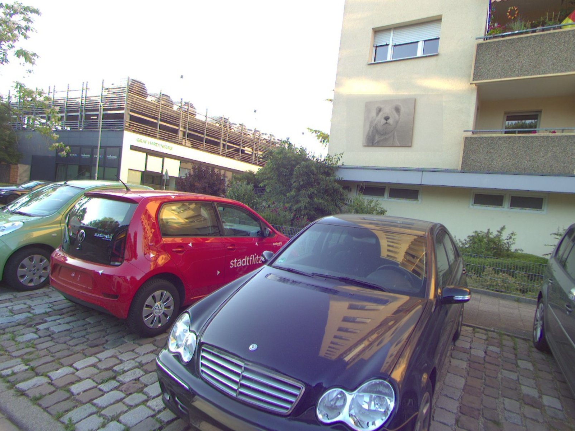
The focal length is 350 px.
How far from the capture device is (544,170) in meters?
9.83

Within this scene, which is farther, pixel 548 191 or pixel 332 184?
pixel 332 184

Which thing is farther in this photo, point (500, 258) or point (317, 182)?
point (317, 182)

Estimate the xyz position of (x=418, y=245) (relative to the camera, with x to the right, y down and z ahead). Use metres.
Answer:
(1.32, 0.29, 3.55)

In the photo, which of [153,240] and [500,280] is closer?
[153,240]

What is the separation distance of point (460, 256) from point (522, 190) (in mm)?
7081

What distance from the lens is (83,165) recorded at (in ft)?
98.9

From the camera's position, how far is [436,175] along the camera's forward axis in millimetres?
11078

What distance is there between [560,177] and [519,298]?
4.61 meters

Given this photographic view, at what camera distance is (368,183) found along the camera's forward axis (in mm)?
13114

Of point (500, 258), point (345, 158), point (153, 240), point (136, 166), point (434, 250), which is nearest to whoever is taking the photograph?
point (434, 250)

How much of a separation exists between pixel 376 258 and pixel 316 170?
8.15 metres

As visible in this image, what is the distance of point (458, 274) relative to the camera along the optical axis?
3658 mm

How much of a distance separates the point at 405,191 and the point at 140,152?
23.5 meters

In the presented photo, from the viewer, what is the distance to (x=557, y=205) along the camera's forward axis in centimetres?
999

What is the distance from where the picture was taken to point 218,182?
45.0 ft

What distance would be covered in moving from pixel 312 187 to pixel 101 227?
33.3ft

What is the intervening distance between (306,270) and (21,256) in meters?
3.99

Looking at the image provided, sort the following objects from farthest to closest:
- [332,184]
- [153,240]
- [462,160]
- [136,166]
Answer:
[136,166] → [332,184] → [462,160] → [153,240]

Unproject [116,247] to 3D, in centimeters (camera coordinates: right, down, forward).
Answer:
(-175, 32, 361)

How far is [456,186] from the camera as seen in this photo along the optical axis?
1075 cm

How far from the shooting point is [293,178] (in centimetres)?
1275

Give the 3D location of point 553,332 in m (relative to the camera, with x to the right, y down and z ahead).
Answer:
(2.86, 1.21, 3.77)
